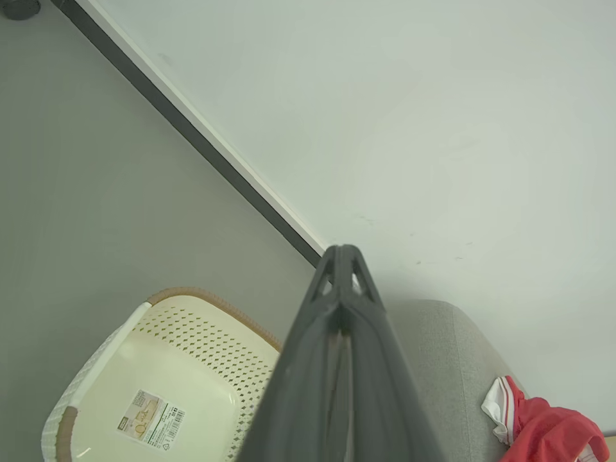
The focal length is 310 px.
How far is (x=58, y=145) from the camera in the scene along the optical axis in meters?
0.497

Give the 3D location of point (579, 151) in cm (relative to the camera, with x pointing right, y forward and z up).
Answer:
(50.7, 52.4, 15.0)

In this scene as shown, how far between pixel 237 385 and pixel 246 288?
198mm

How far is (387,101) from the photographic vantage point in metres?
0.556

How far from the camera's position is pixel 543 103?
494 mm

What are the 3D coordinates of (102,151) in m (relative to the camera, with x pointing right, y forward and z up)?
(-0.345, 0.549, 0.134)

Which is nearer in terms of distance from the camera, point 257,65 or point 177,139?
point 257,65

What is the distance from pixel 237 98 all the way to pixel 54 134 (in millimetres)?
300

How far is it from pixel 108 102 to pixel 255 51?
28.5 centimetres

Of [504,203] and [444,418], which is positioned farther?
[504,203]

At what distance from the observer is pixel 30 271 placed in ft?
1.349

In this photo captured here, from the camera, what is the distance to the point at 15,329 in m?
0.375

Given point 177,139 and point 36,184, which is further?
point 177,139

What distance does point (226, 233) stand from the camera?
0.685m

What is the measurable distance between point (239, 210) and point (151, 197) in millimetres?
197

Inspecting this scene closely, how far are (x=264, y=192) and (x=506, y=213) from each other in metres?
0.539

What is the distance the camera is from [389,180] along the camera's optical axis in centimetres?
64.8

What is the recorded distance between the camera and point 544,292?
731 millimetres

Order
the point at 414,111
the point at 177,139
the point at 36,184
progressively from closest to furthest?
1. the point at 36,184
2. the point at 414,111
3. the point at 177,139

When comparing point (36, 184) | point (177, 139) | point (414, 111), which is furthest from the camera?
point (177, 139)

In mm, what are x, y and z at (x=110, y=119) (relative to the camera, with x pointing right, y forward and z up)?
(-351, 583, 200)

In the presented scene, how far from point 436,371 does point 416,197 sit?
356mm

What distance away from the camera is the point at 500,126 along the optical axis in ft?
1.750
